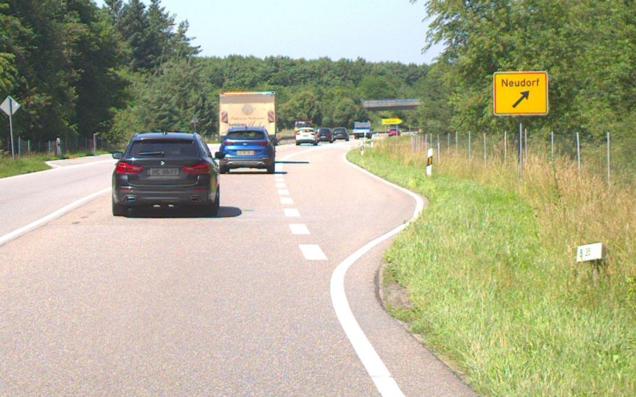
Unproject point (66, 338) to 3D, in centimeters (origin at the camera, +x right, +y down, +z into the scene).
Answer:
(-183, 101, 1462)

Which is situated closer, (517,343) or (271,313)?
(517,343)

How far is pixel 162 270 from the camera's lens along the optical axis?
70.8ft

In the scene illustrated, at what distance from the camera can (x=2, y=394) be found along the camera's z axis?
1157 centimetres

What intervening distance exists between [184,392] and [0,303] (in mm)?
5947

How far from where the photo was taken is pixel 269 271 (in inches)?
852

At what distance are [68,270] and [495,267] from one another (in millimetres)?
4679

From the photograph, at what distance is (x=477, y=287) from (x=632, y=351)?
4.81m

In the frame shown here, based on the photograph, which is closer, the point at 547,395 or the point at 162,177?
the point at 547,395

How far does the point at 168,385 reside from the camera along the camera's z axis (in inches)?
472

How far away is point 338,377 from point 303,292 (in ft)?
21.7

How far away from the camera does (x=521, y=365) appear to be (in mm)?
12106

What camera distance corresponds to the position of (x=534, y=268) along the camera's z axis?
20.8 m

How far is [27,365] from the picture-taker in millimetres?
12885

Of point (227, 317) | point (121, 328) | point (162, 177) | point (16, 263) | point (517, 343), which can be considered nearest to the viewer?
point (517, 343)

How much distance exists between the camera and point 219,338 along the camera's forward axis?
14722mm

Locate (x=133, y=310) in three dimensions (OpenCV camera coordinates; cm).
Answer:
(-156, 94, 1691)

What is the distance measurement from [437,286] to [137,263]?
495 centimetres

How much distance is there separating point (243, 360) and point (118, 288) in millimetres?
5965

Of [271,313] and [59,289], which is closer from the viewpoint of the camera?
[271,313]

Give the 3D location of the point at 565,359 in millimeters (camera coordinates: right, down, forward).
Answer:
(1531, 988, 12563)

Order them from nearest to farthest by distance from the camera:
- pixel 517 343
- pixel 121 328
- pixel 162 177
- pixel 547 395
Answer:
pixel 547 395 → pixel 517 343 → pixel 121 328 → pixel 162 177

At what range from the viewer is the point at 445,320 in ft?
51.2
